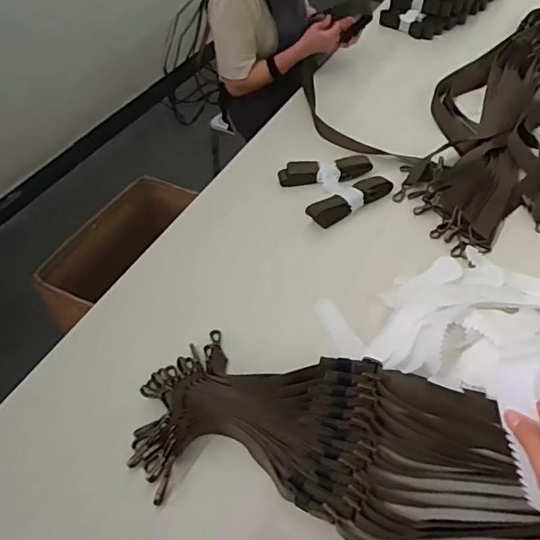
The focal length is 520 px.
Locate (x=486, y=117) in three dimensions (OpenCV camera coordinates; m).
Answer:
(0.517, -0.364, 1.239)

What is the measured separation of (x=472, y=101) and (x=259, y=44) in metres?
0.566

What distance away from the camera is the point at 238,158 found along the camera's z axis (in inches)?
47.05

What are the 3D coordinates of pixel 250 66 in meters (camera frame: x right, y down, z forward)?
(-0.052, -0.543, 1.387)

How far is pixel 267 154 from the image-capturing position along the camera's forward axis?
3.883 ft

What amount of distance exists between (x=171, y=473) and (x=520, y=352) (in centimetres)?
52.6

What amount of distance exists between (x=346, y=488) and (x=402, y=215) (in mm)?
579

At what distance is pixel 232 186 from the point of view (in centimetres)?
109.1

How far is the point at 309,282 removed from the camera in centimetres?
90.4

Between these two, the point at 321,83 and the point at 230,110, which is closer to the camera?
the point at 321,83

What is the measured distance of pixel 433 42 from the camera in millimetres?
1550

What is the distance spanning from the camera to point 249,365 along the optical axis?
822 millimetres

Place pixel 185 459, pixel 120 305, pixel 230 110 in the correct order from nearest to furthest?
pixel 185 459, pixel 120 305, pixel 230 110

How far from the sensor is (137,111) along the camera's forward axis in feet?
8.603

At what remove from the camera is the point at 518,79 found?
1277 mm

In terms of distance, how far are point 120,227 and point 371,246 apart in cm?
63.4

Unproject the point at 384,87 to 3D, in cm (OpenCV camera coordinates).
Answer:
(29.4, -46.9, 133.6)

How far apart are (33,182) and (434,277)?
2.004 meters

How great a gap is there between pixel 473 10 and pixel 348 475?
1.605m

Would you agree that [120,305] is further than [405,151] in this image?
No

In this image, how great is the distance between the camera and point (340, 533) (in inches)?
24.82

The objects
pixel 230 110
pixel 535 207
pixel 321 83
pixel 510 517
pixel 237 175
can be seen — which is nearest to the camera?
pixel 510 517

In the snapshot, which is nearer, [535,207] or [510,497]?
[510,497]
